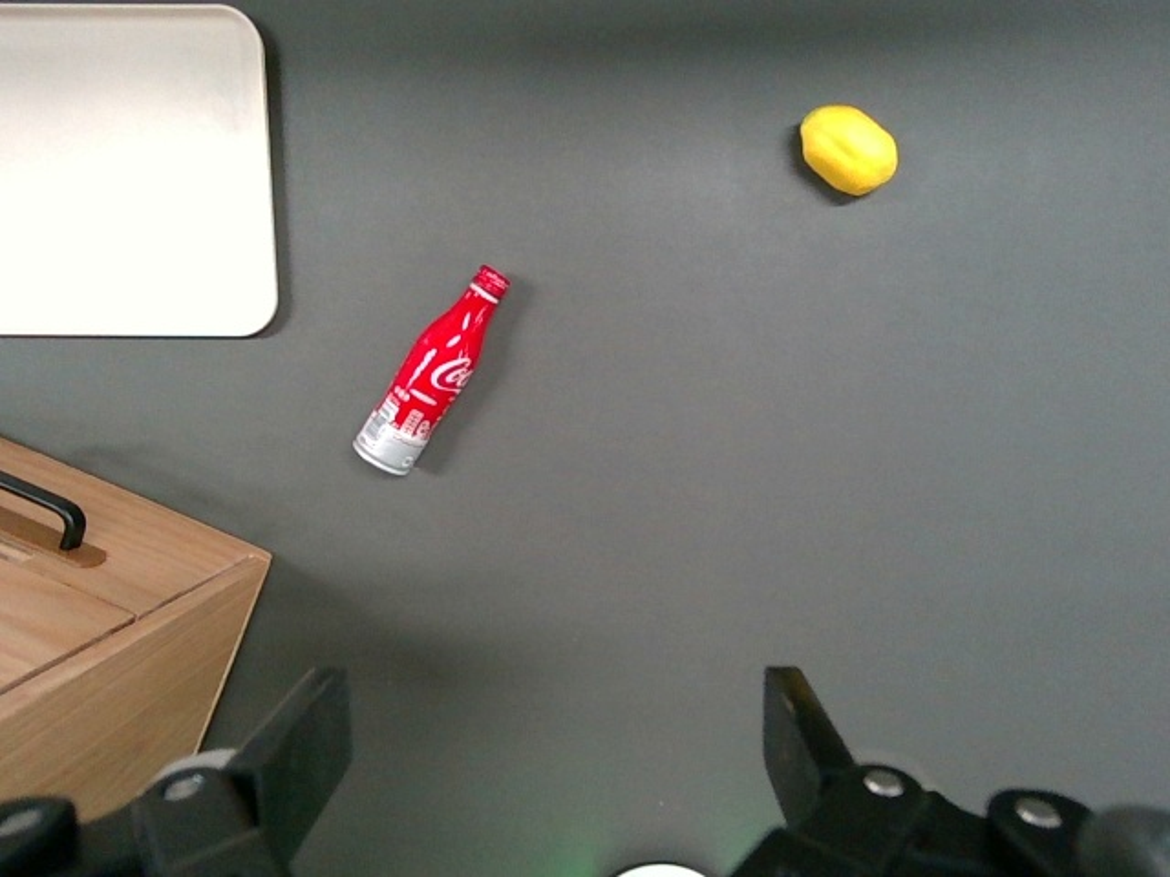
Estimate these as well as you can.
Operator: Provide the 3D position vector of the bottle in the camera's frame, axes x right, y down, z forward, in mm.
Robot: -125, -55, 561
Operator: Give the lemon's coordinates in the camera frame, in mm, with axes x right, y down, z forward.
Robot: 200, -224, 543
